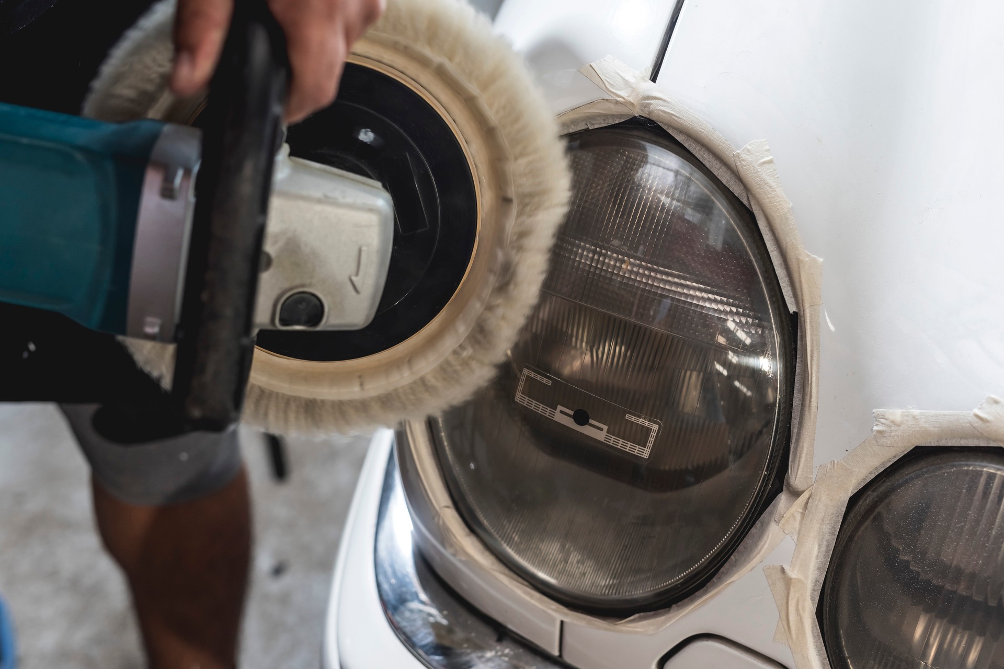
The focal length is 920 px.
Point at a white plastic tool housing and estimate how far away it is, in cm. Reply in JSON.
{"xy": [326, 244], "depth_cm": 38.1}
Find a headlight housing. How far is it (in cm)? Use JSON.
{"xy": [634, 386], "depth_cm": 42.3}
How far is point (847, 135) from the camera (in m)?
0.392
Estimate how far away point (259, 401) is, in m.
0.453
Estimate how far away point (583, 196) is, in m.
0.423
